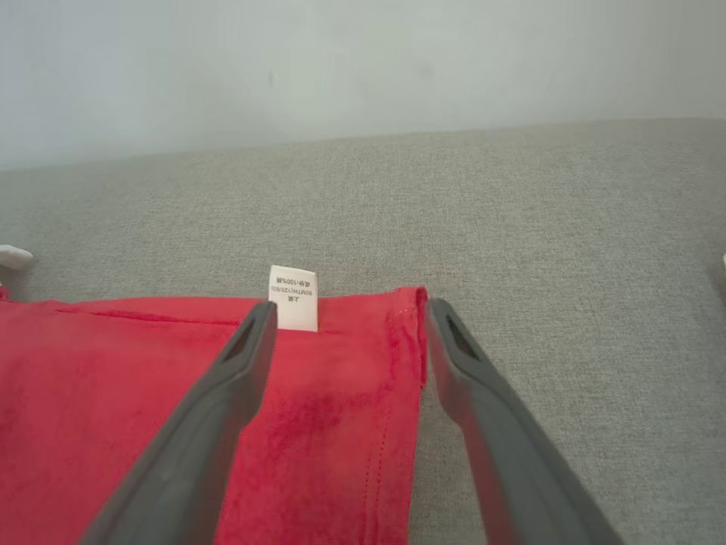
[request] Which is the more faraway one, the spot at (651, 358) or the spot at (414, 241)?
[reply] The spot at (414, 241).
[request] Distance of the spot at (170, 155) from the lens? Use centimeters.
[reply] Around 36.1cm.
[request] Which one is more in the foreground, the spot at (298, 390) or the spot at (343, 227)?
[reply] The spot at (298, 390).
[request] Give the depth of the spot at (544, 275) relative to the camera. Use centimeters.
[reply] Around 20.9cm.
[request] distance camera the spot at (466, 48)
Use centimeters.
[reply] Around 41.3cm.
[request] Next, the distance between the spot at (466, 48) and the spot at (343, 227). Use centimeters.
[reply] Around 29.4cm.
